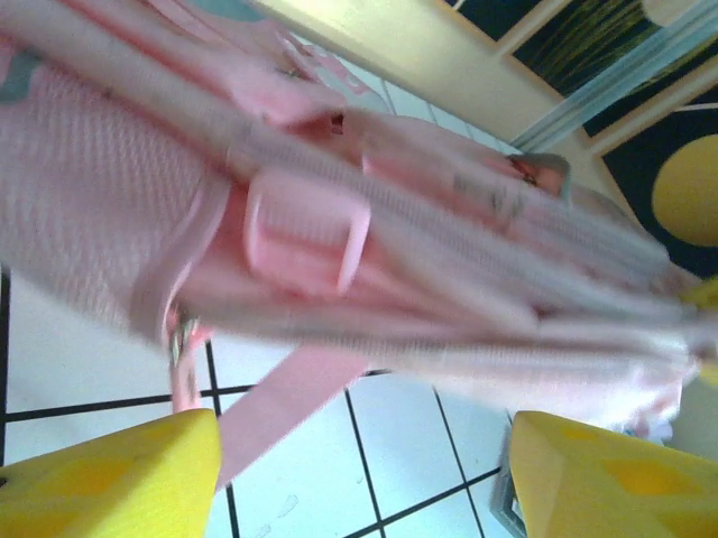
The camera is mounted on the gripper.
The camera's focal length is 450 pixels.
Which is at a greater distance from the camera, pixel (697, 81) or pixel (149, 437)?
Answer:
That would be pixel (697, 81).
Depth of pixel (551, 62) from the viewer? A rough figure will do.
Answer:
Its depth is about 73cm.
Pixel (49, 473) is how far from the camera? A rough figure will do.
Answer:
Around 7cm.
Where along the depth axis is pixel (617, 175), counting from the camera? A rough figure will do.
Answer:
80cm, roughly.
Which is the closer of the two, pixel (452, 64) or pixel (286, 272)?
Answer:
Pixel (286, 272), by the look of it.
What's the distance between pixel (452, 64) and pixel (49, 473)? A rough figure will do.
Answer:
Somewhere around 72cm.
